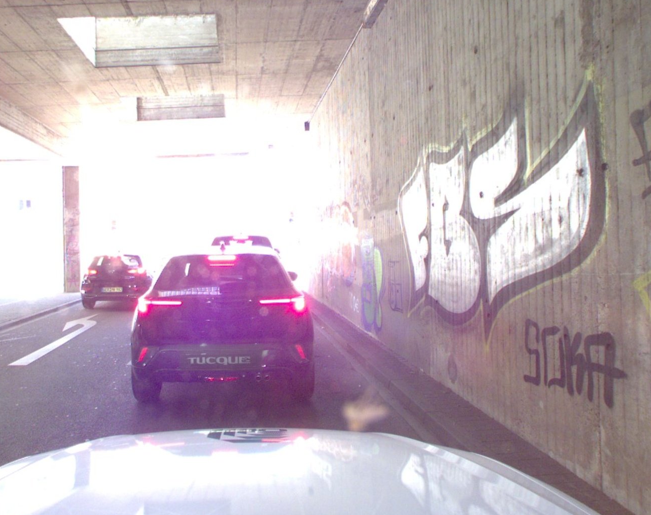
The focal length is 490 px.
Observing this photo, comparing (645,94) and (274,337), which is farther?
(274,337)

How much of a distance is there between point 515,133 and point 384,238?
334cm

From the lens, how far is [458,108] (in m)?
4.73

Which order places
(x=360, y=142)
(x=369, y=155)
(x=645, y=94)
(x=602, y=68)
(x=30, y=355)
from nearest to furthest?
(x=645, y=94) < (x=602, y=68) < (x=30, y=355) < (x=369, y=155) < (x=360, y=142)

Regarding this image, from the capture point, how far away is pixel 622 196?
291cm

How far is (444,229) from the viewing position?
508 cm

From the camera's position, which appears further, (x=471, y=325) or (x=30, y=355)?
(x=30, y=355)

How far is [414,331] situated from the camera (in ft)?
19.6

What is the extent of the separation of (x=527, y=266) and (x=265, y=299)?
2107 mm

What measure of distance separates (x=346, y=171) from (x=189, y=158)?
9679 millimetres

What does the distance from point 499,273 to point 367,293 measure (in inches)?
159

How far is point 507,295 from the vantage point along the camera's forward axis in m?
3.99

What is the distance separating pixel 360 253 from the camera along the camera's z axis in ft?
27.7

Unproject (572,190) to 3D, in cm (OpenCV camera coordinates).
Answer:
(147, -41, 329)

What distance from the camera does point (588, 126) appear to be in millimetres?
3100

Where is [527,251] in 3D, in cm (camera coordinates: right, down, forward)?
(137, -5, 376)

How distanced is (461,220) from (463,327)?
965 mm

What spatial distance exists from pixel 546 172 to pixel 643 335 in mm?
1168

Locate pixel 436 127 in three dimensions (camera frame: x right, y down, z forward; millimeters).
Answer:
(1074, -1321, 5230)

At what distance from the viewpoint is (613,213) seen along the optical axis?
2978 millimetres

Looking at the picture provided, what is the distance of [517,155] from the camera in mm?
3841

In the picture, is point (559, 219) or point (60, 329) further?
point (60, 329)

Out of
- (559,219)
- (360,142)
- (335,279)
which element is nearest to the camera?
(559,219)
